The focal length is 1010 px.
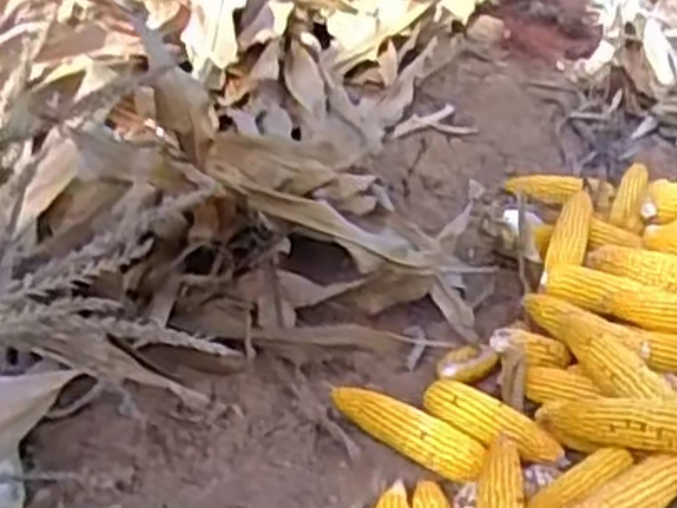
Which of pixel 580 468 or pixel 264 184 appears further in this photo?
pixel 264 184

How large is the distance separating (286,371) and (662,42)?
4.047ft

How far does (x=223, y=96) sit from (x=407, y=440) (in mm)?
725

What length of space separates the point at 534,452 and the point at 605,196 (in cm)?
61.6

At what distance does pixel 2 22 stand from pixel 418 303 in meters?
0.81

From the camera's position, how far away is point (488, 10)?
2.19m

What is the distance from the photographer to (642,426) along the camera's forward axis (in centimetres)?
101.0

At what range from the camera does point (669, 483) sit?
99.1cm

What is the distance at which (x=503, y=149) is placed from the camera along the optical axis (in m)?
1.86

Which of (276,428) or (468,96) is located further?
(468,96)

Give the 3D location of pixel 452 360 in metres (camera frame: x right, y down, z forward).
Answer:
(0.141, 0.132, 1.248)

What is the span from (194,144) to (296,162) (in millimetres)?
197

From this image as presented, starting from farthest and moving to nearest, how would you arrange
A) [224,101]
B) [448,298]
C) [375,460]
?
[224,101], [448,298], [375,460]

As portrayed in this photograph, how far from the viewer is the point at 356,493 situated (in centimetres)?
106.7

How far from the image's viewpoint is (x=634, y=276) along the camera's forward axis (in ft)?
4.14

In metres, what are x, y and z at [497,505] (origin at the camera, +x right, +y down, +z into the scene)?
(0.156, 0.250, 0.979)

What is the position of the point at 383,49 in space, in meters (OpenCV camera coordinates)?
(0.088, -0.373, 1.894)

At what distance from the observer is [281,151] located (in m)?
1.17

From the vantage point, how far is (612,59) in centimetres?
198.9

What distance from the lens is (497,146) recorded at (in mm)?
1852

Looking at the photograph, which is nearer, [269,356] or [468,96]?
[269,356]

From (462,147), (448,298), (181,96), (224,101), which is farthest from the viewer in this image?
(462,147)

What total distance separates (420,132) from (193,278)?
0.67 metres
